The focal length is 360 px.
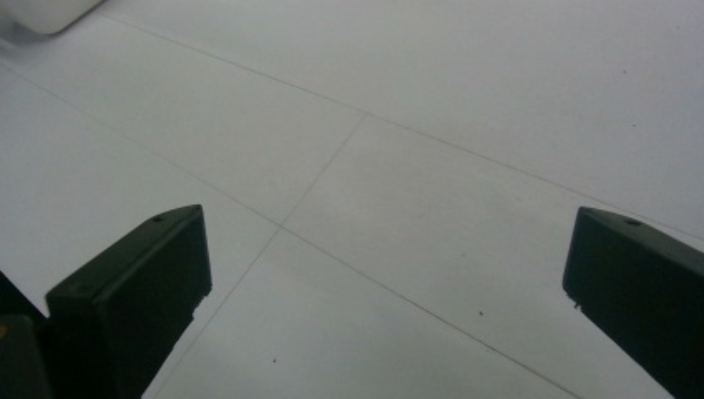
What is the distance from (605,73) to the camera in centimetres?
22.3

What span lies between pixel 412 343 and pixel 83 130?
27.9cm

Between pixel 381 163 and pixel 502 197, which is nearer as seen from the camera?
pixel 502 197

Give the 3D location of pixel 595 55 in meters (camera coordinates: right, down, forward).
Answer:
(0.158, -0.093, 0.231)

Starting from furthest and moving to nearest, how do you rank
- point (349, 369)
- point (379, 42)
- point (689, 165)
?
point (379, 42) → point (689, 165) → point (349, 369)

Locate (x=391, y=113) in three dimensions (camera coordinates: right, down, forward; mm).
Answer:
(26, -55, 233)

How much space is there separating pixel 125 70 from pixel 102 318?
0.313m

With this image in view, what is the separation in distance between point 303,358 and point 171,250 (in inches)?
4.57

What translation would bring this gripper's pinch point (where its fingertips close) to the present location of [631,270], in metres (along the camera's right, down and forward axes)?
(0.049, 0.008, -0.039)

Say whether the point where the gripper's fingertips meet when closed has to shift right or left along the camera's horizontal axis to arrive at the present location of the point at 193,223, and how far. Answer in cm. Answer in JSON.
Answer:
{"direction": "left", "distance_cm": 4.6}

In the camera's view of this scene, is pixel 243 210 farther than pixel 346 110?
No

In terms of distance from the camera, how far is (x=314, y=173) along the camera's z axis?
219 mm

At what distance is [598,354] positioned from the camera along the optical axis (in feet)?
0.499

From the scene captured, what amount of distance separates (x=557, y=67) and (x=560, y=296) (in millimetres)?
150

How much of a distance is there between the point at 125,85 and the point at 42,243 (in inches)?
5.37

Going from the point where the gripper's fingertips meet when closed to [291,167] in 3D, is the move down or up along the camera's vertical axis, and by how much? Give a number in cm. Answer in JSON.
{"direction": "up", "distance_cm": 2.6}

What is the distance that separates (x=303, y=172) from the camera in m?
0.222

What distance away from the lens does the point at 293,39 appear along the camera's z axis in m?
0.286

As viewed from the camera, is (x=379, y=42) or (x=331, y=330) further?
(x=379, y=42)

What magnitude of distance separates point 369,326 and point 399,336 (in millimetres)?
15

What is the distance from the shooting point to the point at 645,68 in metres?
0.220

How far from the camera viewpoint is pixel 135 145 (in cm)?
25.5

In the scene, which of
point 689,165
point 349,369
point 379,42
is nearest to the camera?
point 349,369

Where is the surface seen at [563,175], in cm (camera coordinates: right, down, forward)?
(11.5, -1.3, 19.4)

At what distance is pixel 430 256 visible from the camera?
0.184 m

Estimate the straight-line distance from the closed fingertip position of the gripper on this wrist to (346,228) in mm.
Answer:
88

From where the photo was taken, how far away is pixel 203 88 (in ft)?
0.896
